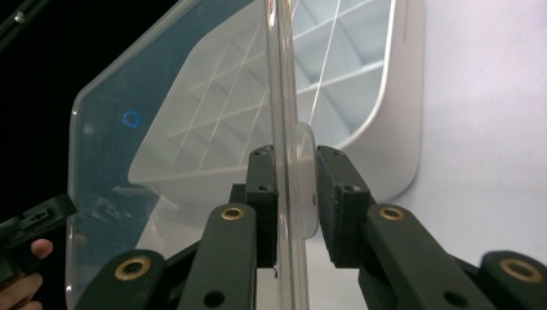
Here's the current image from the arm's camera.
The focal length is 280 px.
For the surface at x=336, y=227 versus the surface at x=422, y=65, closer to the camera is the surface at x=336, y=227.
For the surface at x=84, y=114 versus the surface at x=502, y=14, closer to the camera is the surface at x=502, y=14.
For the surface at x=520, y=39 versus the surface at x=57, y=221, closer to the camera is the surface at x=520, y=39.
Measured in 3D, the distance from the surface at x=343, y=123 to the surface at x=502, y=14 is 138mm.
The surface at x=343, y=123 has a depth from the camera of 219mm.
